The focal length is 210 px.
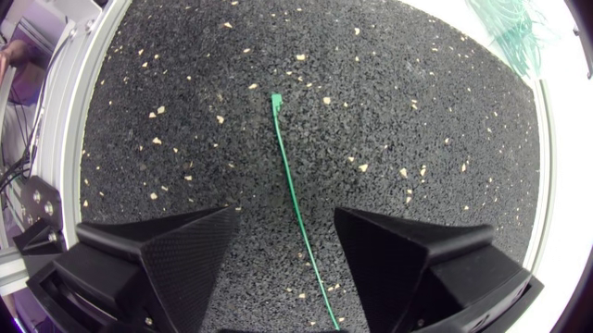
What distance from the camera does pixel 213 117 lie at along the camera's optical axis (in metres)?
0.131

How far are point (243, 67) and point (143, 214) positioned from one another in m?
0.129

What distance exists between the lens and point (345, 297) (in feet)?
0.409

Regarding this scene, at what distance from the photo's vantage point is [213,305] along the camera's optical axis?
122 millimetres

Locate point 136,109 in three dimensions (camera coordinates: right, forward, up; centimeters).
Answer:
(-11.7, 13.0, 3.6)

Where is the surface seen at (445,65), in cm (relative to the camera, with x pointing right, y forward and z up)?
(14.2, 13.8, 8.2)

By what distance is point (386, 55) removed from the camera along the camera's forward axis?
136mm

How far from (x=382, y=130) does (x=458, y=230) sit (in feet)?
0.305

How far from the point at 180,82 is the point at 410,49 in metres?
0.184

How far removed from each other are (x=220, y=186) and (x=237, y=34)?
11.0 cm

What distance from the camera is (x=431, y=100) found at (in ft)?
0.443

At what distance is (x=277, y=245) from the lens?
0.126 meters

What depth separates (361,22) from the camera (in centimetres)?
13.8

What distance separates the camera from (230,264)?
0.125 metres

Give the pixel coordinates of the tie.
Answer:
(296, 203)
